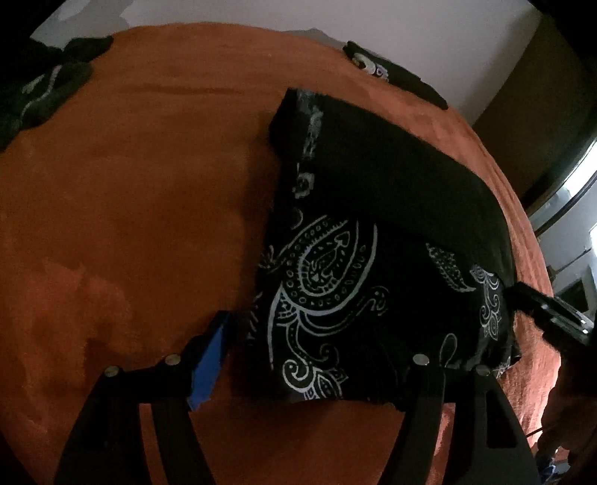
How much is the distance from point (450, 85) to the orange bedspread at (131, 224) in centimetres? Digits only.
135.0

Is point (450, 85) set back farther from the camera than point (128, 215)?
yes

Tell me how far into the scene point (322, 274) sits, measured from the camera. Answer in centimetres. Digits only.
11.6

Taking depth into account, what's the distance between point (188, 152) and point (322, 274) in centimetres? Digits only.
12.9

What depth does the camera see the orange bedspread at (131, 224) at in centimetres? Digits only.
10.8

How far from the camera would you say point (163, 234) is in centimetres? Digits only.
11.3

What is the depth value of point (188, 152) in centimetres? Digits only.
14.5

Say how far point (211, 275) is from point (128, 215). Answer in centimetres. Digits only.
6.7

